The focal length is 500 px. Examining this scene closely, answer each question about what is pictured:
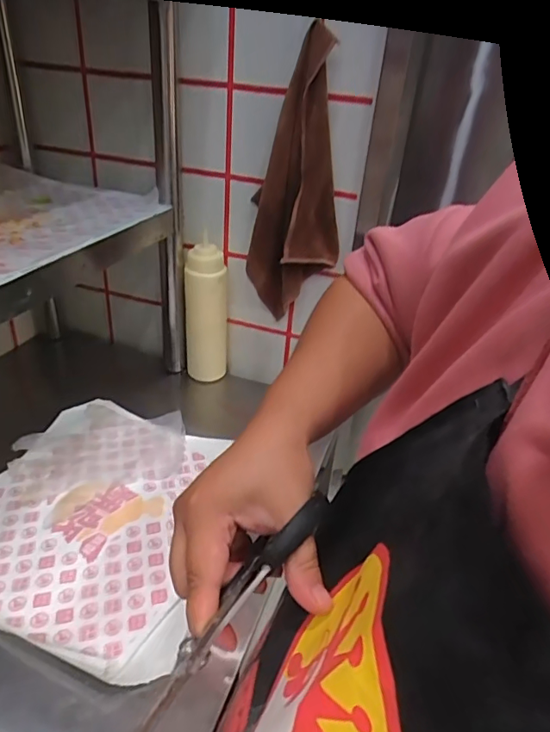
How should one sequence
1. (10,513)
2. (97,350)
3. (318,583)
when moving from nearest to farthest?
(318,583), (10,513), (97,350)

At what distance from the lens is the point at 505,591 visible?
13.8 centimetres

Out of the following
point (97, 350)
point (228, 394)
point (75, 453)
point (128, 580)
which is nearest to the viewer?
point (128, 580)

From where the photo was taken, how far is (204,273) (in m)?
0.78

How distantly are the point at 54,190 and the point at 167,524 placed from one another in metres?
0.54

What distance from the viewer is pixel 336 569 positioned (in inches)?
10.34

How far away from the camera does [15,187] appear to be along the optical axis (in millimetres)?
745

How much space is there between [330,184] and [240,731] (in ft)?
2.01

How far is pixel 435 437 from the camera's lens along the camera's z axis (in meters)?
0.25

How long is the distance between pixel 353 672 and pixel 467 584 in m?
0.06

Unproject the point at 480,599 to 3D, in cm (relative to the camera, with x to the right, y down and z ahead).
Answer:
(5.8, 6.6, 14.3)

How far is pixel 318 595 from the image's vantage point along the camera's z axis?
252mm

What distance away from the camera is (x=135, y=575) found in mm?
539

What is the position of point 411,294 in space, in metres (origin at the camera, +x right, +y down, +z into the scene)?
(0.095, -0.050, 0.352)

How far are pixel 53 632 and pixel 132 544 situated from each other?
11.5 centimetres

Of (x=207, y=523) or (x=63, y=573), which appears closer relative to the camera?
(x=207, y=523)

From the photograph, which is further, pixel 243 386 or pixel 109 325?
pixel 109 325

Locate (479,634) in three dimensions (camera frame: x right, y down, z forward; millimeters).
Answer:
(56, 74, 139)

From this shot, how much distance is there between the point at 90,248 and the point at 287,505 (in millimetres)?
448

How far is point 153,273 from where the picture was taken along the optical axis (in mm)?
844

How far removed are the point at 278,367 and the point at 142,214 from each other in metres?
0.36

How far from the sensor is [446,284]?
0.29 meters

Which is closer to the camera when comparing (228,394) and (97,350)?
(228,394)
